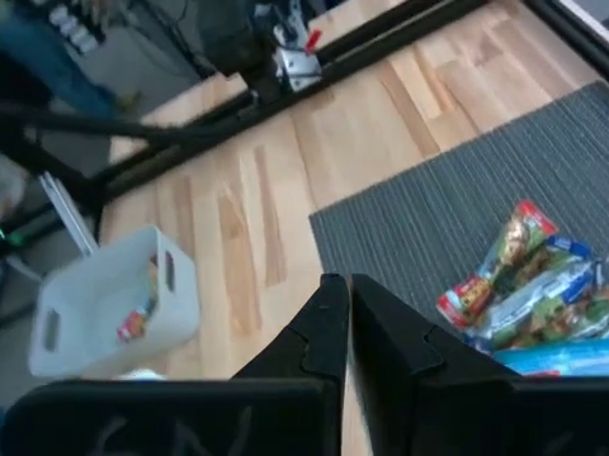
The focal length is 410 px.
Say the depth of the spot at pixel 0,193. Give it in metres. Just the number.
2.280
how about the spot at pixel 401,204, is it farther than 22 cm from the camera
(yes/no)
yes
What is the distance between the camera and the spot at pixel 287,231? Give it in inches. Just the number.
20.9
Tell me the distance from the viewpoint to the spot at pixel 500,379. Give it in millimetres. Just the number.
37
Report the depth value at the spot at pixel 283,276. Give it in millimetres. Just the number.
498
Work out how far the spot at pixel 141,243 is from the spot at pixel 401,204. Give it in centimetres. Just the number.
33.4
